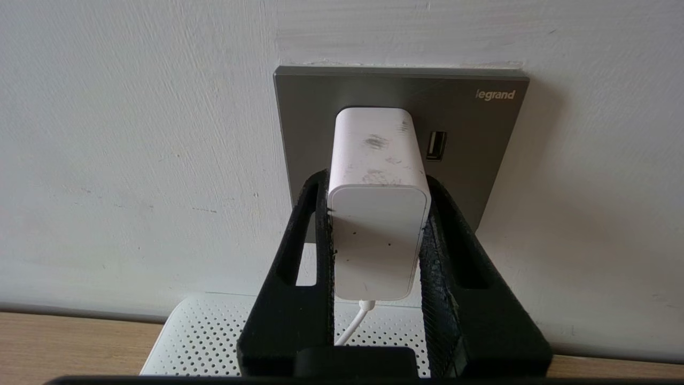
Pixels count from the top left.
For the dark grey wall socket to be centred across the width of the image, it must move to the left.
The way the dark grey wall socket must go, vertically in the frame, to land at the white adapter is down.
